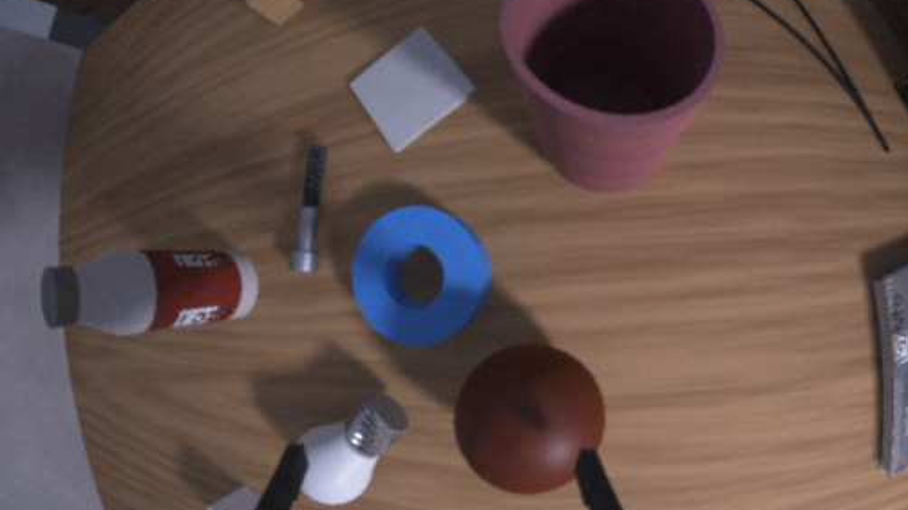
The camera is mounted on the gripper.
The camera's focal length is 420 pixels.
Q: how much sideways and how much vertical for the gripper to target the surface at column 735, row 165
A: Right: 14.4 centimeters / up: 9.0 centimeters
Q: how much sideways and how much vertical for the gripper to target the bolt
A: Left: 7.7 centimeters / up: 4.6 centimeters
Q: how much sideways and how much vertical for the gripper to target the mug at pixel column 610, row 56
A: Right: 7.6 centimeters / up: 13.3 centimeters
Q: how much sideways and how much vertical for the gripper to target the ball
A: Right: 3.1 centimeters / up: 0.1 centimeters
Q: how much sideways and how much vertical for the gripper to target the bottle
A: Left: 15.1 centimeters / up: 2.6 centimeters
